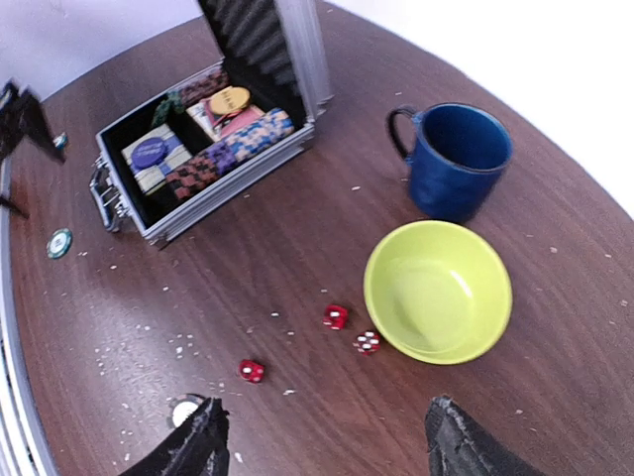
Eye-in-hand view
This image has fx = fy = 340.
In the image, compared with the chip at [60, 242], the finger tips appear lower.
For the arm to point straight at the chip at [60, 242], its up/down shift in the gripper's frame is 0.048 m down.
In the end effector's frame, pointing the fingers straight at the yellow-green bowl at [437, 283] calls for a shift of 0.095 m to the right and 0.059 m down.
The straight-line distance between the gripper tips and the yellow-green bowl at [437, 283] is 0.204 m.
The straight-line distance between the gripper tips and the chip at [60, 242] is 0.387 m.
